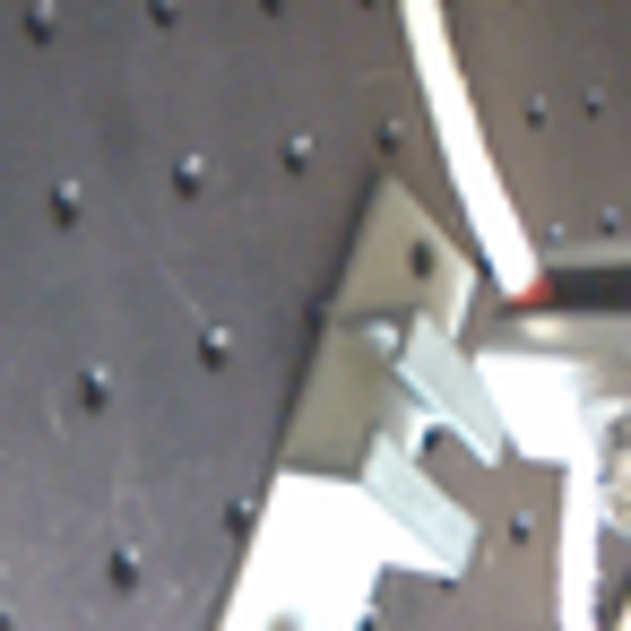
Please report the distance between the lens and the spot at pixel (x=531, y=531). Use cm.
22.1 centimeters
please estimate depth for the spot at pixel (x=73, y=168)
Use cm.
15.9 centimeters
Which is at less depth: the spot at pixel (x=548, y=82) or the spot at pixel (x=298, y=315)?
The spot at pixel (x=298, y=315)
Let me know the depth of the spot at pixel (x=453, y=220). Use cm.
21.2 centimeters
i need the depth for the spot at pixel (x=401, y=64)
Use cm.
20.4 centimeters
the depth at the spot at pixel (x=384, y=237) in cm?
19.4 centimeters
